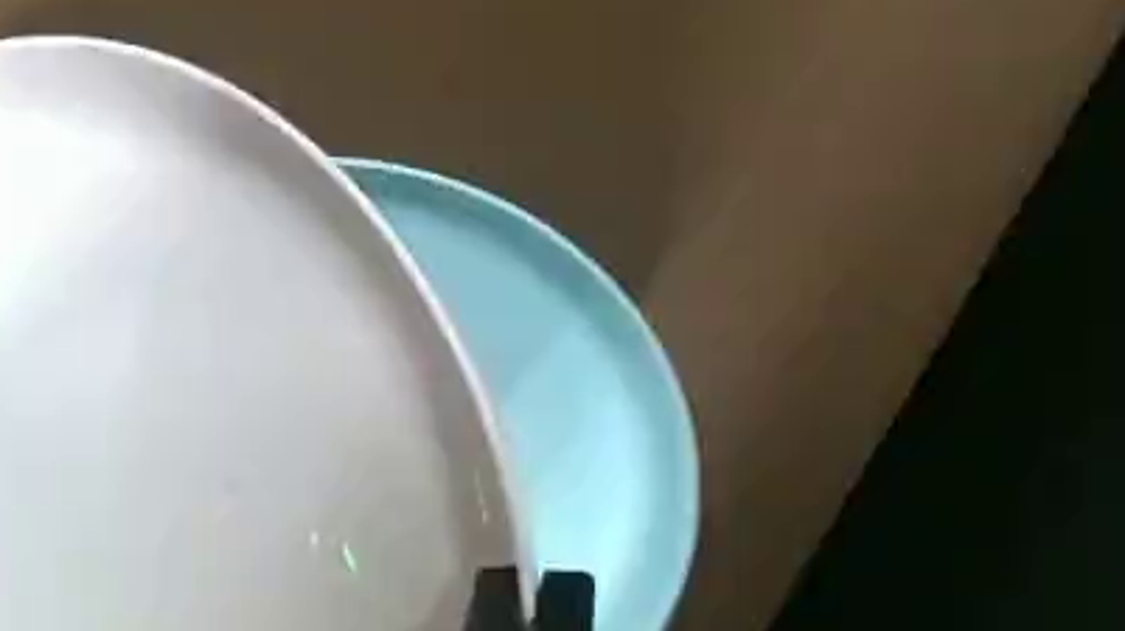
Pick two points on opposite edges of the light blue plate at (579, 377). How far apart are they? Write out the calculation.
Real size ≈ 12.3 cm
Edge pixels: (465, 182), (674, 604)
Size in pixels = √((674 - 465)² + (604 - 182)²) = 471 px
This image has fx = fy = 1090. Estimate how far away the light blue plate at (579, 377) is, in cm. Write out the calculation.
Distance from the camera = focal length · real size / size in pixels = 1090 · 12.3 / 471 = 28.5 cm
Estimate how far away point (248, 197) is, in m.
0.172
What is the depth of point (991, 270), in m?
0.694
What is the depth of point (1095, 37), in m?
0.639
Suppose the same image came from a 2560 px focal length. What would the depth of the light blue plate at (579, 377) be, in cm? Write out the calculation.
Distance from the camera = focal length · real size / size in pixels = 2560 · 12.3 / 471 = 66.9 cm
